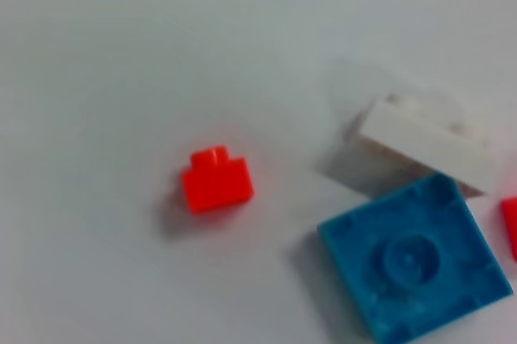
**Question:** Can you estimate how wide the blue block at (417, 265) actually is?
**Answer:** 32 millimetres

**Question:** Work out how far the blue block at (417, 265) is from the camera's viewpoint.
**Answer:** 183 millimetres

